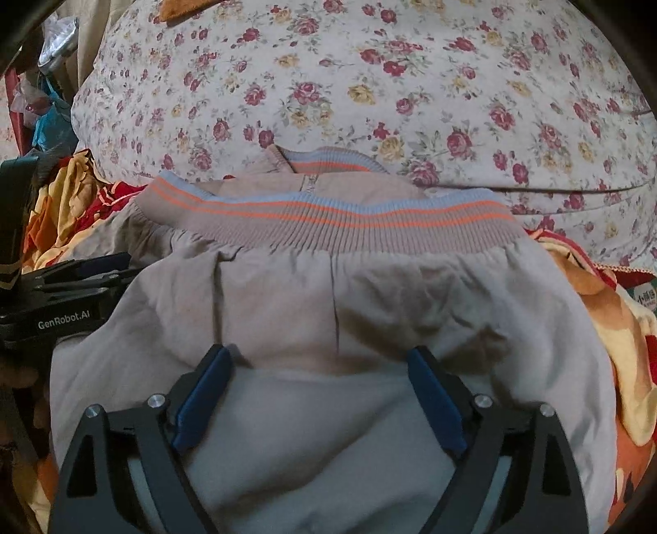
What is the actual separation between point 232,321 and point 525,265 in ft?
0.505

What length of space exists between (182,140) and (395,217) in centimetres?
30.3

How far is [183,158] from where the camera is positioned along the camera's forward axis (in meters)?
0.278

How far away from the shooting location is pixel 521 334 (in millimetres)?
82

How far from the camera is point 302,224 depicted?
0.470ft

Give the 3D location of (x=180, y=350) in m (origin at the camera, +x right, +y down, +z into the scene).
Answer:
(-0.069, 0.035, 0.109)

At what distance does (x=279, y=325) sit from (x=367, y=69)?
0.818ft

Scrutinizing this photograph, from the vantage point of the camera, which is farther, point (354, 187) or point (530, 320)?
point (354, 187)

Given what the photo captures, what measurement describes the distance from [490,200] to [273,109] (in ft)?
0.735

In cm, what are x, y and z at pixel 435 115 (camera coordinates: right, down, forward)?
(10.7, -15.2, 17.6)

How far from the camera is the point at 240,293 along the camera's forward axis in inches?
4.74

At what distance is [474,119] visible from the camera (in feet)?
0.538

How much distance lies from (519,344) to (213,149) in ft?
1.111

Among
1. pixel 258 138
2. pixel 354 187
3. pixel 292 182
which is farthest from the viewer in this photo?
pixel 258 138

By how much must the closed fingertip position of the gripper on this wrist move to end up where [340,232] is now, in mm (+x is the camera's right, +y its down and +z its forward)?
(11, -63, 9)

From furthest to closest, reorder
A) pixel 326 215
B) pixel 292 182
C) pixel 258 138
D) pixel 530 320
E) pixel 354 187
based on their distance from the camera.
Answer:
pixel 258 138 → pixel 292 182 → pixel 354 187 → pixel 326 215 → pixel 530 320

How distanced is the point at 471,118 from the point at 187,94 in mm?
350

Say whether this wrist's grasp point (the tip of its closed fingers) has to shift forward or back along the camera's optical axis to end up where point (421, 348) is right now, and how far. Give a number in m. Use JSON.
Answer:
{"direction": "back", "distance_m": 0.025}

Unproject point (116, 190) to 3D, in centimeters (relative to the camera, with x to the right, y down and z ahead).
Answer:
(-37.9, -16.9, 34.0)

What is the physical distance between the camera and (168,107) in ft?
0.856

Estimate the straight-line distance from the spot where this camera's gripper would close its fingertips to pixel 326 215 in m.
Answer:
0.078

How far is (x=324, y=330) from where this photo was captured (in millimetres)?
108

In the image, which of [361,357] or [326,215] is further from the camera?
[326,215]

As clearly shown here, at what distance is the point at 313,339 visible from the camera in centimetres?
10.7

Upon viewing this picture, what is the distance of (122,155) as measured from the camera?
31.8 cm

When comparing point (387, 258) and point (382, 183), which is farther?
point (382, 183)

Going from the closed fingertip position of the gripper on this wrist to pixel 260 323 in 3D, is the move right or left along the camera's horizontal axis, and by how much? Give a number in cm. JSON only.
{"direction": "left", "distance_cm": 2.8}
